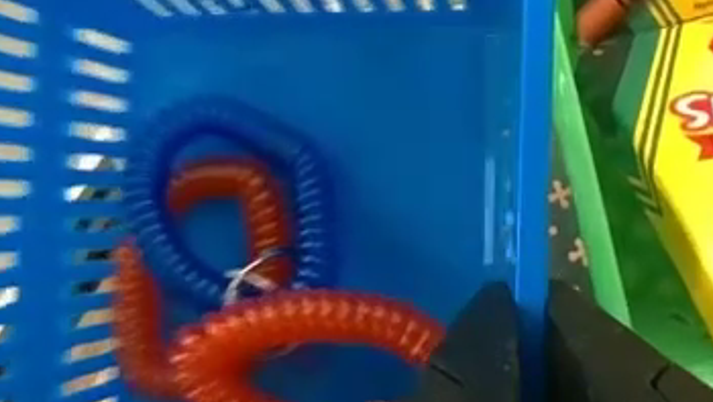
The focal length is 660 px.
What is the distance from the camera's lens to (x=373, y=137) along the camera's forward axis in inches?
6.28

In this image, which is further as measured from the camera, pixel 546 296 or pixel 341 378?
pixel 341 378

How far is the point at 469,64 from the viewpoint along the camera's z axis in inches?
6.07

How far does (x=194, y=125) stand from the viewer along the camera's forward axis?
0.530 feet

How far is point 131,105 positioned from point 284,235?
5.1 centimetres

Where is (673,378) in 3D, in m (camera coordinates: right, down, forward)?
(0.034, 0.019, 0.067)

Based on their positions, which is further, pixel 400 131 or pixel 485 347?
pixel 400 131

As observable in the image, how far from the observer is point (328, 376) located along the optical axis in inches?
6.38

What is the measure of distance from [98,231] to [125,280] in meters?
0.01

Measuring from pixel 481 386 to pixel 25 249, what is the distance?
0.12 meters

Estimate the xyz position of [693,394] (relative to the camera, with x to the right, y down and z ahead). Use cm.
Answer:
(3.4, 2.0, 6.3)

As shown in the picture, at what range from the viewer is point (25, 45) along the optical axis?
152mm

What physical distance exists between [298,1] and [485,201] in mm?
63

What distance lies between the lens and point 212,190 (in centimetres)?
16.7

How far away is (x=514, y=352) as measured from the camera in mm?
76

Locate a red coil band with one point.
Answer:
(280, 356)

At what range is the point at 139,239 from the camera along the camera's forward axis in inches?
6.44
